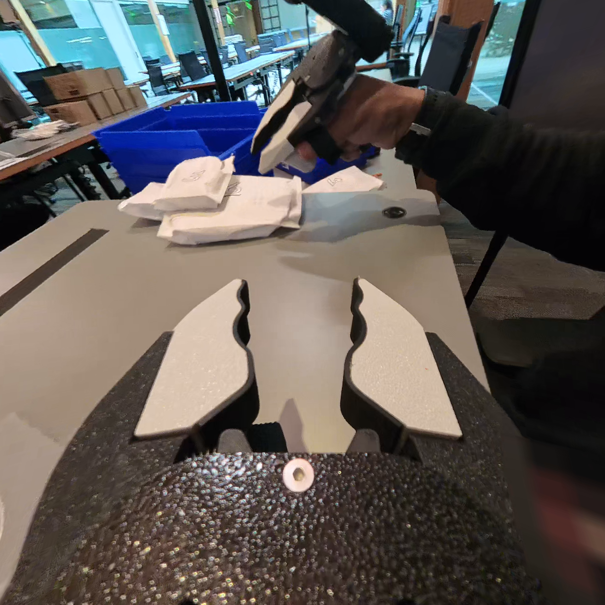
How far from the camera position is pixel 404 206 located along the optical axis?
1.317 ft

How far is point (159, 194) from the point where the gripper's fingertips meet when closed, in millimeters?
399

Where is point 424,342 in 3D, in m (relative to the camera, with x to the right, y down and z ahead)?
(0.042, 0.014, 0.086)

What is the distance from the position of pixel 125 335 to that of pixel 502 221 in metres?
0.474

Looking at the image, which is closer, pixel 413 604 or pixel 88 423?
pixel 413 604

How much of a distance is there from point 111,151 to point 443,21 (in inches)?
39.65

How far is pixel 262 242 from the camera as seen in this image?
0.382 metres

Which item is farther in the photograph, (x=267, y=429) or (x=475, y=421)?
(x=267, y=429)

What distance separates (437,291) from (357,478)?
267 mm

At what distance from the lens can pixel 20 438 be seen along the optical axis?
218 millimetres

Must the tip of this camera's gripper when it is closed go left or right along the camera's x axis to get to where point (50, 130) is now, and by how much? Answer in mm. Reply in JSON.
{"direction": "left", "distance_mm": 1661}

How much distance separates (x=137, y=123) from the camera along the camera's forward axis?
1.966 feet

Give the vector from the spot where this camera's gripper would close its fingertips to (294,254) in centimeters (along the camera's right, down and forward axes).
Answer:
(-1.1, -5.5, 20.9)

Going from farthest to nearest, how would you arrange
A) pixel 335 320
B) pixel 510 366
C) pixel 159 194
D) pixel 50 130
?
pixel 50 130
pixel 159 194
pixel 510 366
pixel 335 320

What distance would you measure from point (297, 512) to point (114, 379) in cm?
27.7

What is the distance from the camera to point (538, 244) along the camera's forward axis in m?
0.327

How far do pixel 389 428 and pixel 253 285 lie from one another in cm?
27.5

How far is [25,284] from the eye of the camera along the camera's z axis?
1.256 feet

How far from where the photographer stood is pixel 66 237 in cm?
47.3

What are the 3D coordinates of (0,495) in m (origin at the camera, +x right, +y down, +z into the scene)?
(-0.225, 0.144, 0.189)

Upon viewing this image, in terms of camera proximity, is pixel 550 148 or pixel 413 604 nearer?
pixel 413 604

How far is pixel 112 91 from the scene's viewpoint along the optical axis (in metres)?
2.018

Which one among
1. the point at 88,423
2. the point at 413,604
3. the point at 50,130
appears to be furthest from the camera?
the point at 50,130

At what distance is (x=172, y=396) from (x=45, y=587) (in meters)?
0.035

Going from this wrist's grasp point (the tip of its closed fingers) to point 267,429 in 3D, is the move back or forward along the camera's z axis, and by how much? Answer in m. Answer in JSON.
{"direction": "forward", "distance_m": 0.057}

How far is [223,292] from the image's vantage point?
0.113 m

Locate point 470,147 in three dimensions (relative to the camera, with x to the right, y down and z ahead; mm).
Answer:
(189, -174, 285)
